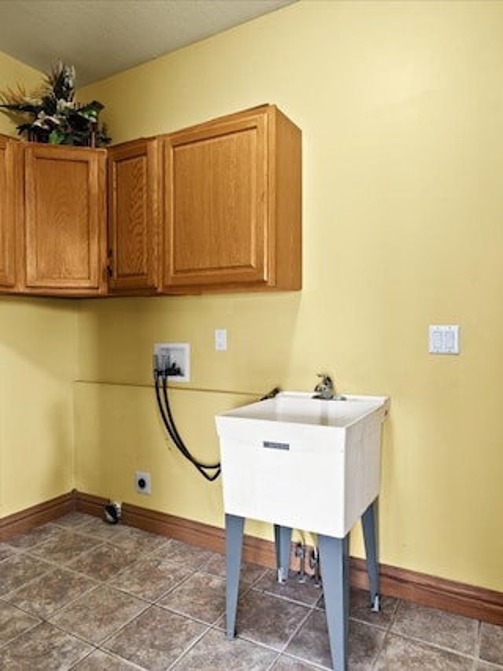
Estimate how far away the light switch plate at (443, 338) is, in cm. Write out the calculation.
Edge pixels: (427, 339), (460, 339)
Real size ≈ 12.9 cm
Size in the image = 460 - 427 = 33 px
Focal length ≈ 470 px
Depth = focal length · real size / size in the image = 470 · 12.9 / 33 = 183.7 cm
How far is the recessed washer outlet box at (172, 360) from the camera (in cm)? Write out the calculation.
Edge pixels: (172, 342), (172, 381)
Real size ≈ 21.4 cm
Size in the image = 381 - 342 = 39 px
Depth = focal length · real size / size in the image = 470 · 21.4 / 39 = 257.9 cm
